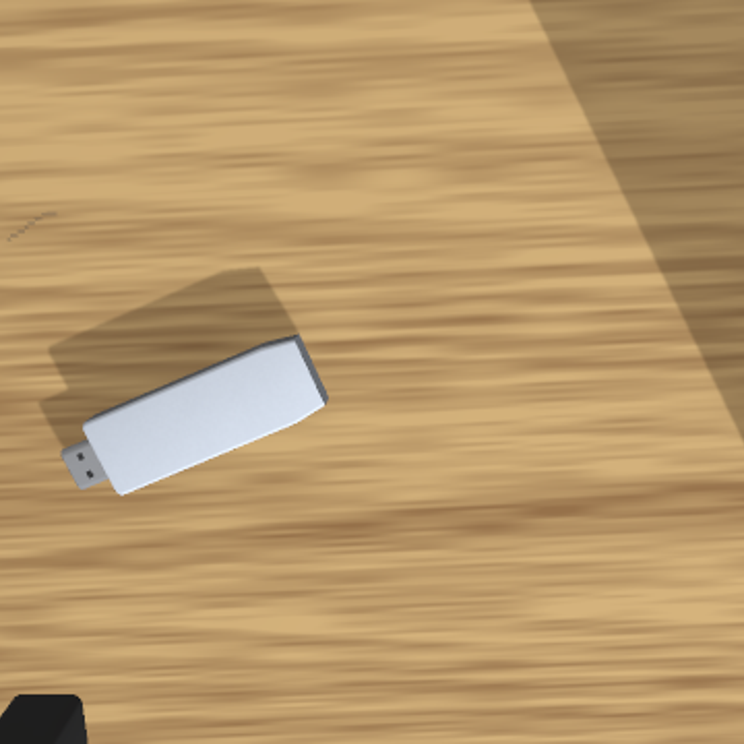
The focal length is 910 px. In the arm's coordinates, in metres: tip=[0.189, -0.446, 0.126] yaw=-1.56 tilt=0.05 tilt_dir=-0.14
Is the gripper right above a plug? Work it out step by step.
Plug: at (197, 416)
Going straight down, the gripper lands at: (452, 518)
Offset right in the picture ≈ -0.045 m
Offset up in the picture ≈ 0.023 m
Picture right, in the arm's axes = (cos(yaw), sin(yaw)) = (cos(-1.56), sin(-1.56)) = (0.011, -1.000)
Picture up, in the arm's axes = (-sin(yaw), cos(yaw)) = (1.000, 0.011)
Move = offset right × picture right + offset up × picture up = -0.045 × (0.011, -1.000) + 0.023 × (1.000, 0.011) = (0.023, 0.045) m
New position = tip + move = (0.189, -0.446) + (0.023, 0.045) = (0.212, -0.401) m
Length of the move = √(0.023² + 0.045²) = 0.051 m
Lined up (within 0.02 m)? 0.051 ≥ 0.02, so no
